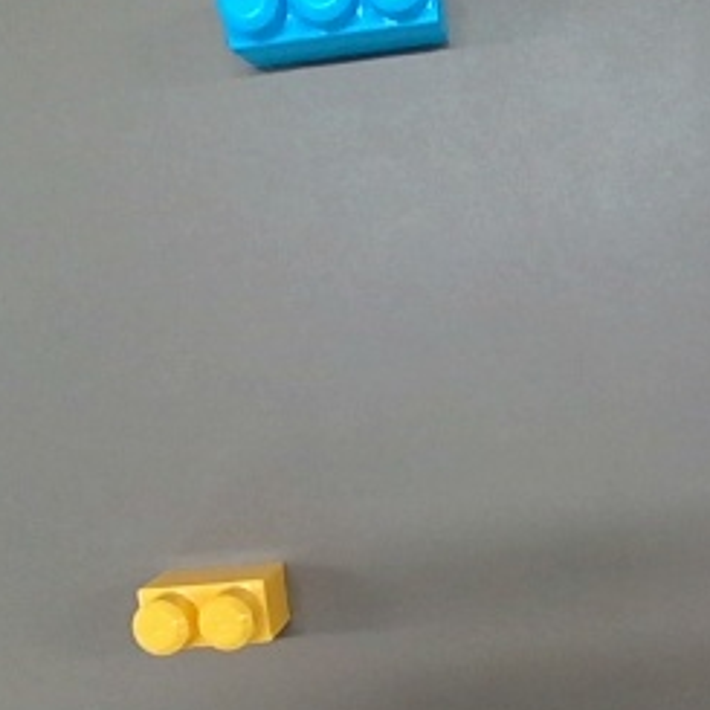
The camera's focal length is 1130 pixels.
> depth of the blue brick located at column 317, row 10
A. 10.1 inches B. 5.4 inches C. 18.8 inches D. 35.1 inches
C.
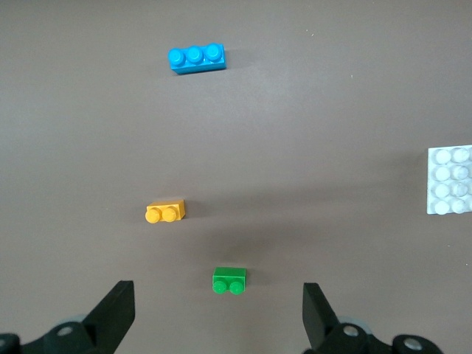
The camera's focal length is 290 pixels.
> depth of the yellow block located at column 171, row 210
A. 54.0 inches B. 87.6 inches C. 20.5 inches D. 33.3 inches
C.
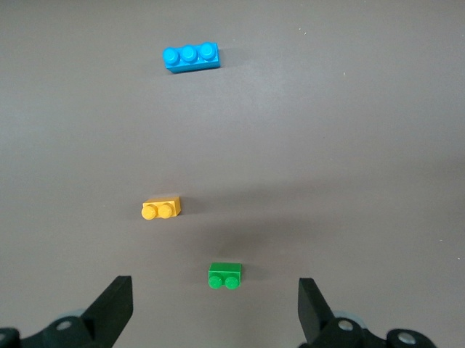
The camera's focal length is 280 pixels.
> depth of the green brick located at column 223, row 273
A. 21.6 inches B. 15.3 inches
A.
